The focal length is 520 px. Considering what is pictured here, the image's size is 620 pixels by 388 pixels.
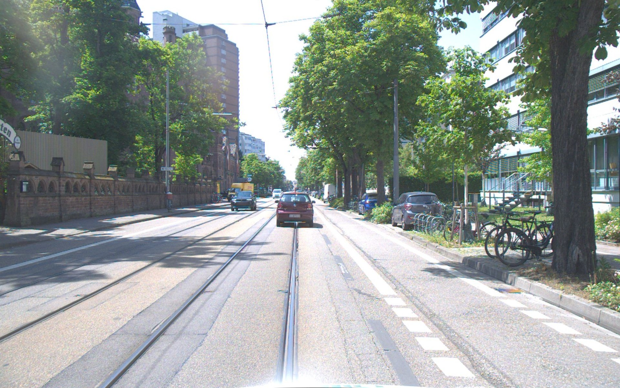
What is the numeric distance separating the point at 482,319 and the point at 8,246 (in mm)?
14235

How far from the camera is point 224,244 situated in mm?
15146

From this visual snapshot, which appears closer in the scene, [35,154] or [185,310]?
[185,310]

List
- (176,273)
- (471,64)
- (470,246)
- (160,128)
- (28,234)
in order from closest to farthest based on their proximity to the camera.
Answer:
(176,273)
(470,246)
(471,64)
(28,234)
(160,128)

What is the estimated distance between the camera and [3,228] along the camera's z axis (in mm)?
20381

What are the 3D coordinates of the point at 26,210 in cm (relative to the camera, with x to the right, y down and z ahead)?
(-1176, 76, 2127)

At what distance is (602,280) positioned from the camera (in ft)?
27.2

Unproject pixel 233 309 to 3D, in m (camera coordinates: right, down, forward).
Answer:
(-1.07, 1.48, 6.83)

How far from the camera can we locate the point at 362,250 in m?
13.8

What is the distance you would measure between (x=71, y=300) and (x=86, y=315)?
1228mm

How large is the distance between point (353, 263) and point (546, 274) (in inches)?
153

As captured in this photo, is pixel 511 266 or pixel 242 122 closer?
pixel 511 266

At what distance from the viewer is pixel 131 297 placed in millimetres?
7733

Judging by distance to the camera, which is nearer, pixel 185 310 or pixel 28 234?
pixel 185 310

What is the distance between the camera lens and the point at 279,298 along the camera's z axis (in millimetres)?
7595

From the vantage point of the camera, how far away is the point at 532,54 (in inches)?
392

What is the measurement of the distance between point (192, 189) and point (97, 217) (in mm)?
26529

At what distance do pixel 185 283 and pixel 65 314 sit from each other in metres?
2.34

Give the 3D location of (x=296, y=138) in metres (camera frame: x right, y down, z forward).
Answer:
(-1.86, -5.10, 53.28)

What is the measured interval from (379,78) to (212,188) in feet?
147

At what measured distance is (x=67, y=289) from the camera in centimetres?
854

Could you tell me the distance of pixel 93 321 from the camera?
6.33m

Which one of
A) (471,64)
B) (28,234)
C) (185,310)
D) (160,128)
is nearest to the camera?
(185,310)
